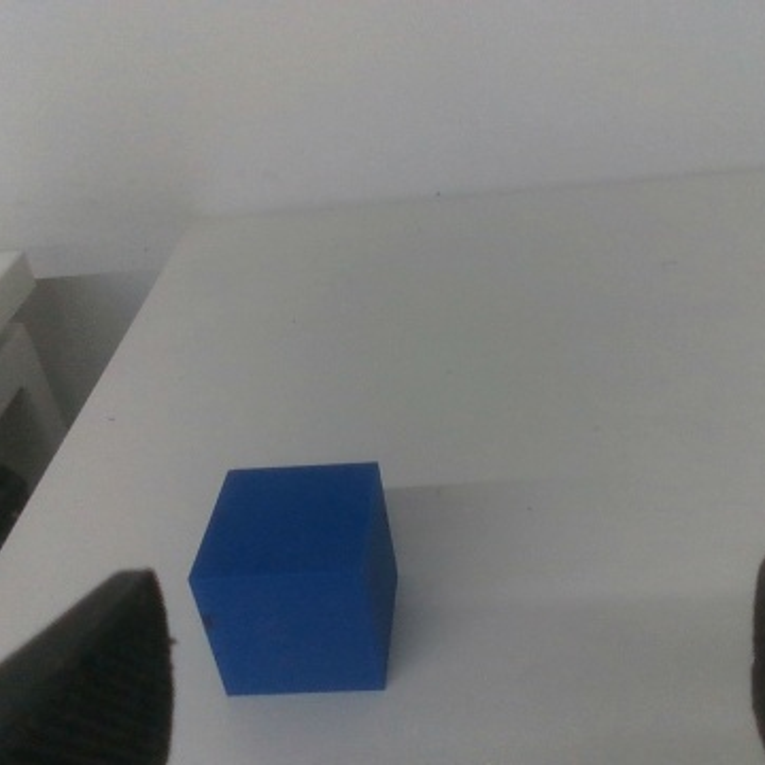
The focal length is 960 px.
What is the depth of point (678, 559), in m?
0.32
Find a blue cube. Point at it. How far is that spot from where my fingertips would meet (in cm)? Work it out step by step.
Where the fingertips would meet: at (472, 632), depth ≈ 11.9 cm
Blue cube: at (296, 566), depth ≈ 25.2 cm
Forward = object depth - fingertip depth = 25.2 - 11.9 = 13.3 cm
Right of the fingertips ≈ -4.2 cm
Down from the fingertips ≈ 1.7 cm
Straight-line distance = √(forward² + right² + down²) = √(13.3² + (-4.2)² + 1.7²) = 14.1 cm
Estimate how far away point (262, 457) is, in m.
0.39
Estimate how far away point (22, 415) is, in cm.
58.9
